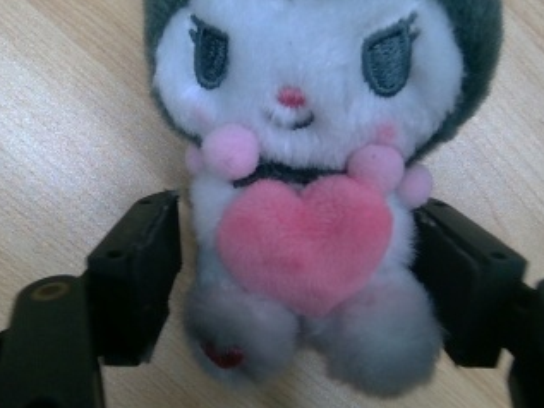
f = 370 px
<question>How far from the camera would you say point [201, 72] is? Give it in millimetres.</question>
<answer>68 millimeters</answer>
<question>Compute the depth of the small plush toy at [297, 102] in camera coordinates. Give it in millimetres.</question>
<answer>64 millimeters</answer>
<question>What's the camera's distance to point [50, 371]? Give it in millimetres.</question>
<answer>47 millimeters</answer>
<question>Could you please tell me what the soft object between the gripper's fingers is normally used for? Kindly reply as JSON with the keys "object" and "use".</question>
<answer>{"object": "plush toy", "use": "playing, cuddling or decoration"}</answer>
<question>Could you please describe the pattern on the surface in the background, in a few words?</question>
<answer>Light wood grain</answer>
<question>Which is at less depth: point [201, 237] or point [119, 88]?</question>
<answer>Point [201, 237]</answer>
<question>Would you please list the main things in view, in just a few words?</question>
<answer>Plush toy, black gripper fingers, wood-look surface</answer>
